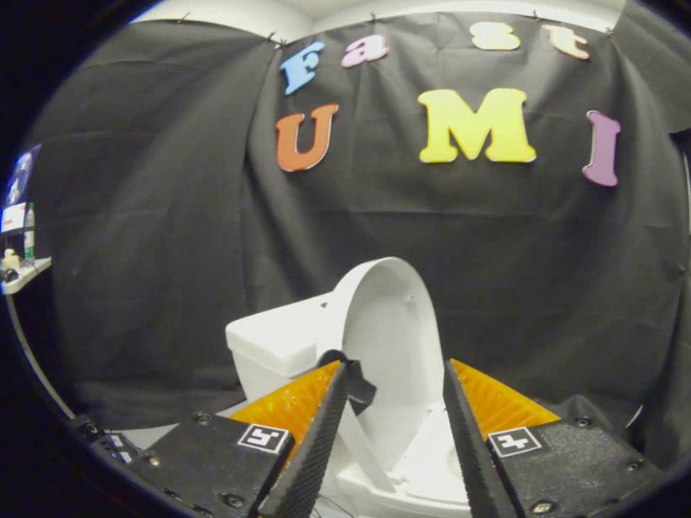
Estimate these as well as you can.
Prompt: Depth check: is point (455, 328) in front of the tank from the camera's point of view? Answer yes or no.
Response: No.

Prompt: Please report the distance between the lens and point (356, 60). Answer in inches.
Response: 37.1

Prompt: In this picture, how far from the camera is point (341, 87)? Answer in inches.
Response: 39.3

